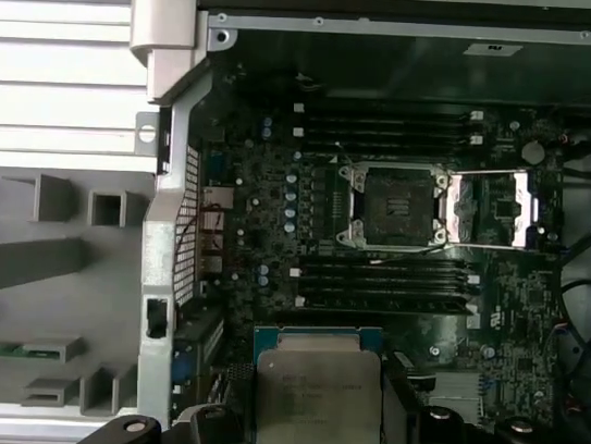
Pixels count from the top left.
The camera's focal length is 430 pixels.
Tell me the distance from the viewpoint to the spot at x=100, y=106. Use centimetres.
It's 38.5 centimetres away.
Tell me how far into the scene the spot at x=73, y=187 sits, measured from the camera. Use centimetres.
Its depth is about 37.9 centimetres.
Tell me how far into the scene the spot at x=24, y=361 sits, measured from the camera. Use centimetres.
Estimated at 37.7 centimetres.
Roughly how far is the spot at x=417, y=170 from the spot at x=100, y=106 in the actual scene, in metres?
They're about 0.287 metres apart.
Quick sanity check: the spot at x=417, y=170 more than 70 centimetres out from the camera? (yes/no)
No
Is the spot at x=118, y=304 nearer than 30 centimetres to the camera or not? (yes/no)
No
